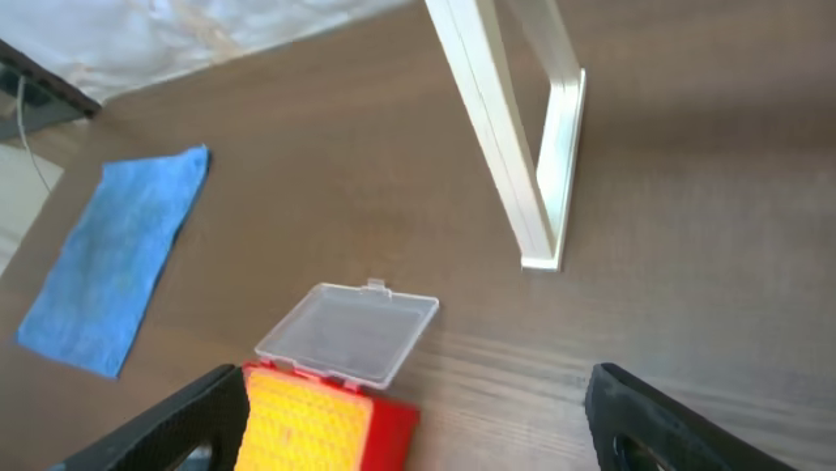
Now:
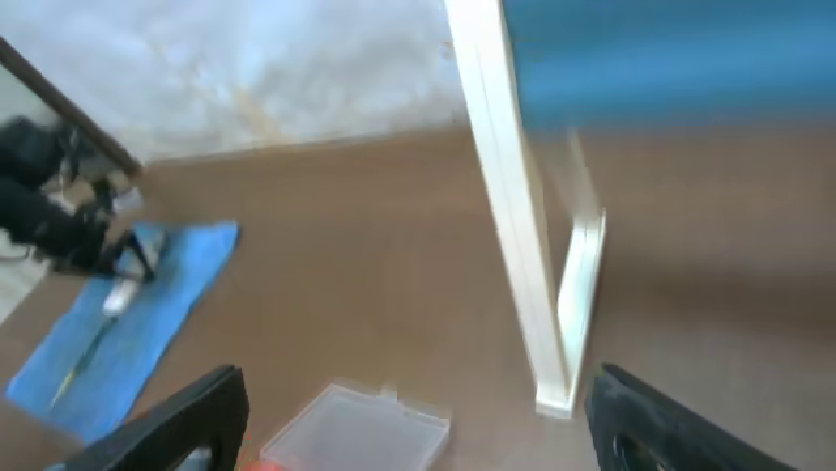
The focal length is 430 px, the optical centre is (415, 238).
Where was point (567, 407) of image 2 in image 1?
[553, 264]
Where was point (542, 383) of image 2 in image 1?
[527, 248]
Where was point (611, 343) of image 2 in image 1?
[595, 196]
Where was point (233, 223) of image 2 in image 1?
[202, 146]
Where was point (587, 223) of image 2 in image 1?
[562, 75]
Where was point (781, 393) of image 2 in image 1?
[769, 215]
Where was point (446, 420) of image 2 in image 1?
[434, 298]
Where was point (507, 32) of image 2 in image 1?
out of view
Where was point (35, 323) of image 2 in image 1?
[30, 276]
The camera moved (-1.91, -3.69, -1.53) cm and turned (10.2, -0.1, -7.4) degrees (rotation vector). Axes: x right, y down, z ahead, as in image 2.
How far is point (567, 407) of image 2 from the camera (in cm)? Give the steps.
Same point in image 1: (553, 264)
Lens distortion: small
Corrected for the turn = (553, 264) rotated by (-10.2, 0.1, 7.4) degrees = (548, 361)
Parallax in y = 361 - 407 = -46 px
Pixels from centre = 361 - 238 = 123 px
Depth = (focal length × move down - pixels from centre × move ahead) / parallax = (430 × (-3.69) - 123 × (-1.53)) / (-46) = (-1586.7 - (-188.19)) / (-46) = -1398.51 / (-46) = 30.4 cm
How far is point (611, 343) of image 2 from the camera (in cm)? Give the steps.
Same point in image 1: (595, 196)
Lens distortion: small
Corrected for the turn = (595, 196) rotated by (-10.2, 0.1, 7.4) degrees = (595, 296)
Parallax in y = 296 - 343 = -47 px
Pixels from centre = 296 - 238 = 58 px
Depth = (focal length × move down - pixels from centre × move ahead) / parallax = (430 × (-3.69) - 58 × (-1.53)) / (-47) = (-1586.7 - (-88.74)) / (-47) = -1497.96 / (-47) = 31.9 cm
